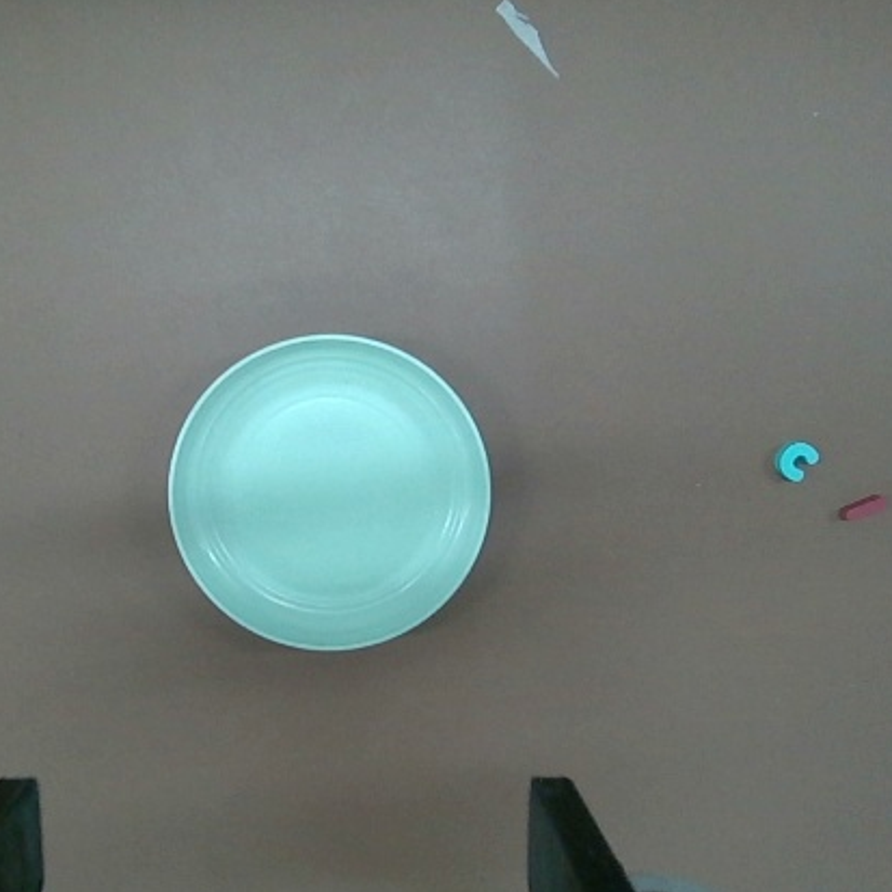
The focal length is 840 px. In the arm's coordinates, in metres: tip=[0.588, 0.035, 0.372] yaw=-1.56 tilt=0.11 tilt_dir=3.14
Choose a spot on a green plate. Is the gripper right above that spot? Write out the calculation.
Green plate: pixel (329, 476)
Spot straight below the gripper: (323, 462)
Error right in the picture ≈ 0.004 m
Error up in the picture ≈ -0.009 m
Picture right, in the arm's axes = (cos(yaw), sin(yaw)) = (cos(-1.56), sin(-1.56)) = (0.011, -1.000)
Picture up, in the arm's axes = (-sin(yaw), cos(yaw)) = (1.000, 0.011)
Move = error right × picture right + error up × picture up = 0.004 × (0.011, -1.000) + (-0.009) × (1.000, 0.011) = (-0.009, -0.004) m
Target = tip + move = (0.588, 0.035) + (-0.009, -0.004) = (0.579, 0.031) m
Length of the move = √((-0.009)² + (-0.004)²) = 0.010 m
Lined up (within 0.02 m)? 0.010 < 0.02, so yes
